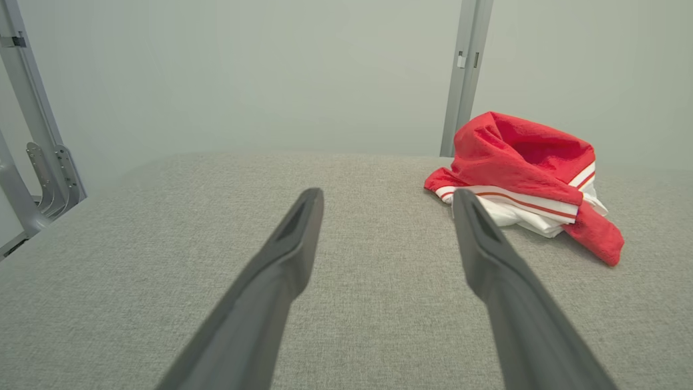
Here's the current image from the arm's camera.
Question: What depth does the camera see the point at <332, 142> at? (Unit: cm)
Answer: about 84.0 cm

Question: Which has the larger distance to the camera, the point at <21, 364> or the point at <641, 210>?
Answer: the point at <641, 210>

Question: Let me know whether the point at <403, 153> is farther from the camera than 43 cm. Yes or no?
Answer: yes

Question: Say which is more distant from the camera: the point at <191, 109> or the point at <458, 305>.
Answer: the point at <191, 109>

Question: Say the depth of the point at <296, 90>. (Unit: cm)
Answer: about 77.9 cm

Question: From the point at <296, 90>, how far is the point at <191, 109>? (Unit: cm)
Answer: about 26.4 cm

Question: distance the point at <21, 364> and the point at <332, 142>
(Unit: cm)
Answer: about 68.7 cm

